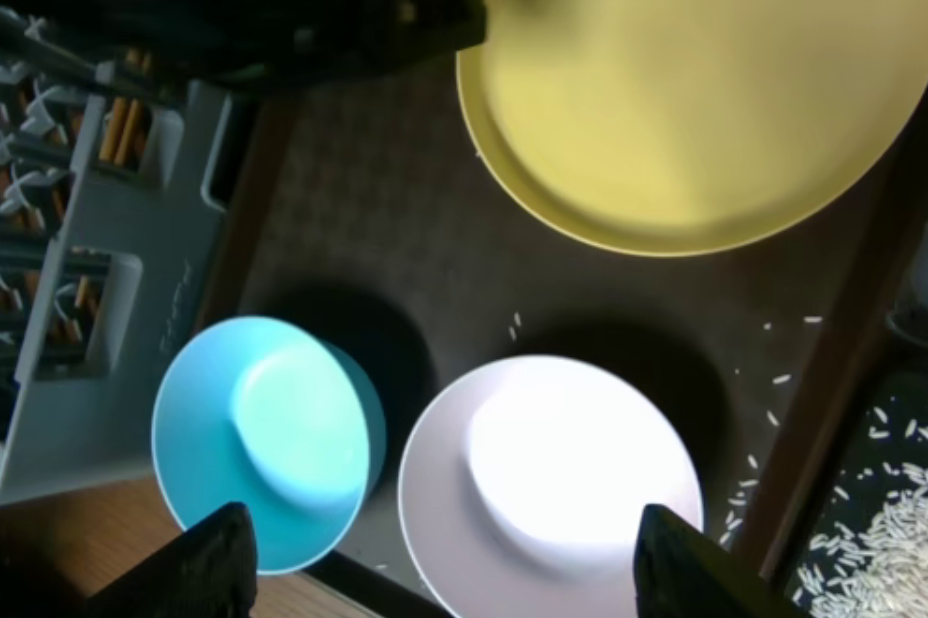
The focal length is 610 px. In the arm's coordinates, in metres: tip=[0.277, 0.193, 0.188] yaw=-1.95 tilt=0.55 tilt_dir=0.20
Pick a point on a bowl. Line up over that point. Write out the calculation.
Bowl: at (545, 450)
Going straight down, the gripper lands at: (573, 423)
Offset right in the image ≈ -0.012 m
Offset up in the image ≈ -0.012 m
Image right, in the arm's axes = (cos(yaw), sin(yaw)) = (cos(-1.95), sin(-1.95)) = (-0.370, -0.929)
Image up, in the arm's axes = (-sin(yaw), cos(yaw)) = (0.929, -0.370)
Move = offset right × image right + offset up × image up = -0.012 × (-0.370, -0.929) + (-0.012) × (0.929, -0.370) = (-0.007, 0.016) m
Goal = tip + move = (0.277, 0.193) + (-0.007, 0.016) = (0.270, 0.209) m
Length of the move = √((-0.007)² + 0.016²) = 0.017 m
Lined up before moving (within 0.02 m)? 0.017 < 0.02, so yes
